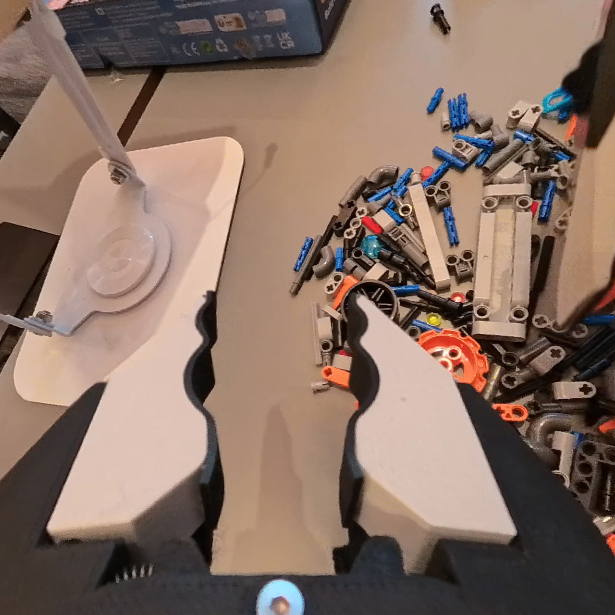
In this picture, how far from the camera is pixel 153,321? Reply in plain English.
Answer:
Around 0.270 m.
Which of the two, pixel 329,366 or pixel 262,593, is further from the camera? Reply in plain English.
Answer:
It's pixel 329,366.
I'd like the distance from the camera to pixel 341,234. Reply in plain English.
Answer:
About 0.255 m.
